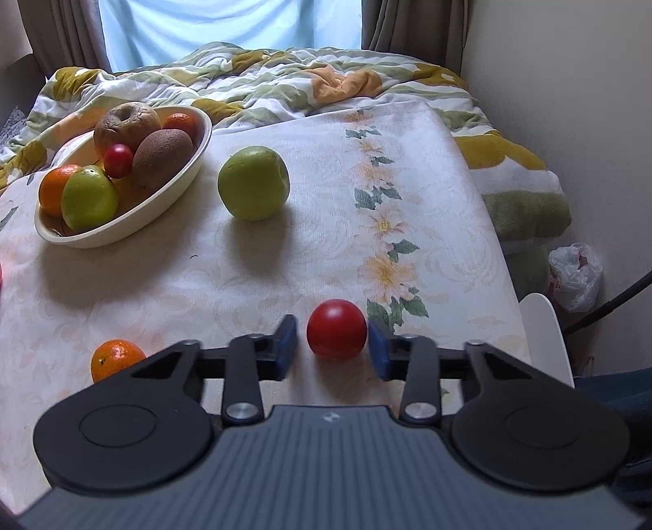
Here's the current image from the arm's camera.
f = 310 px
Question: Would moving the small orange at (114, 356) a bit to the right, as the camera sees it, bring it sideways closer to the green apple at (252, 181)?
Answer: yes

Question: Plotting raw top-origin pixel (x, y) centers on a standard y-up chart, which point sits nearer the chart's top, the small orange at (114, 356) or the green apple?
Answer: the small orange

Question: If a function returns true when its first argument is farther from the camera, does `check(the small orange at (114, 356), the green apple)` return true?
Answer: no

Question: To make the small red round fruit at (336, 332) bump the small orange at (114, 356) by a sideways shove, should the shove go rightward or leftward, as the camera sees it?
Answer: leftward

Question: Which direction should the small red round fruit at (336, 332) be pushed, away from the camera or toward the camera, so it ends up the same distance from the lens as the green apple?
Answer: away from the camera

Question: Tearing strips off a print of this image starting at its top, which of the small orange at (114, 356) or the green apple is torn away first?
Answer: the green apple

